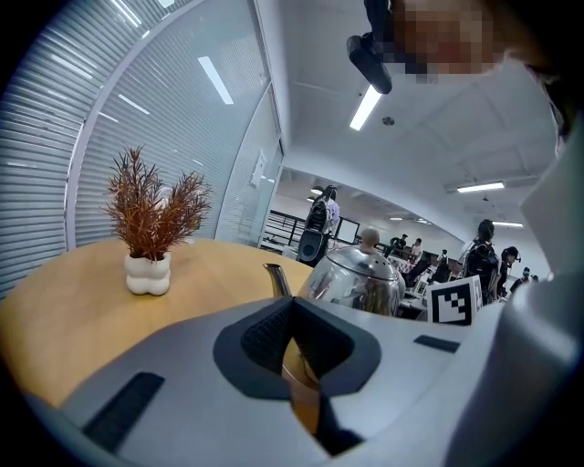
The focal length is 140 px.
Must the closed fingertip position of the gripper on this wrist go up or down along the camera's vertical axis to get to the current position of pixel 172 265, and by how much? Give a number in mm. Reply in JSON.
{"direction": "down", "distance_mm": 48}

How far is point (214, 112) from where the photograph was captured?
0.653m

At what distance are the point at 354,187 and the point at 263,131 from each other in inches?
101.75

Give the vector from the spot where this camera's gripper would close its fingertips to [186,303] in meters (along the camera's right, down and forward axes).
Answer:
(-0.225, 0.096, 0.114)

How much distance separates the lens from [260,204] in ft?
8.049

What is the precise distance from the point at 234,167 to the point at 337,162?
2.808 m

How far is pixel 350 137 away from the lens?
300.3cm

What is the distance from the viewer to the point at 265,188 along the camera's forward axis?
2417 mm

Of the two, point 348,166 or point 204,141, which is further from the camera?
point 348,166

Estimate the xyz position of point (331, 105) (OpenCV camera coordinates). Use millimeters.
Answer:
(839, -2669, 2248)

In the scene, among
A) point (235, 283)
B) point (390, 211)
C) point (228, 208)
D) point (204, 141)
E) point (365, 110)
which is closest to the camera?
point (235, 283)

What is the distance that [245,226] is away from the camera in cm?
203.9

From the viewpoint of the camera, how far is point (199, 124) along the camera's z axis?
590 millimetres

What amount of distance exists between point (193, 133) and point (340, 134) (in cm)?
359.1

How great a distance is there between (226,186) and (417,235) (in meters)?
6.305

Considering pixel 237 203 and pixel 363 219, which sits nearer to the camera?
pixel 237 203

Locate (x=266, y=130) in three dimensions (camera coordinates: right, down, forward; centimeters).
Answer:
(-32.8, -131.7, 155.6)

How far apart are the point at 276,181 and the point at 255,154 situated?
1.556 m

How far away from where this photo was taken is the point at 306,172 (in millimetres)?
3197

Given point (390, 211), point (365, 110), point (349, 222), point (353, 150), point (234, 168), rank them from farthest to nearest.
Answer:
point (390, 211)
point (353, 150)
point (349, 222)
point (365, 110)
point (234, 168)

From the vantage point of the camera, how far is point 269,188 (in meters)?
2.732

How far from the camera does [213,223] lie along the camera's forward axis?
3.708ft

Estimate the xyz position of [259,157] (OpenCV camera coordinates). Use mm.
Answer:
(-420, -962, 1639)

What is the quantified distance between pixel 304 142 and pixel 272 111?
6.046ft

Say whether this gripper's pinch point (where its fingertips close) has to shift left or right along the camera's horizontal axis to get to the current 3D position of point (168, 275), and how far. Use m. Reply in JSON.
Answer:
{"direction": "left", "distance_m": 0.265}

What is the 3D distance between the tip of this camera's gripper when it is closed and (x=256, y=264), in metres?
0.482

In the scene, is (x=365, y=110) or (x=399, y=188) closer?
(x=365, y=110)
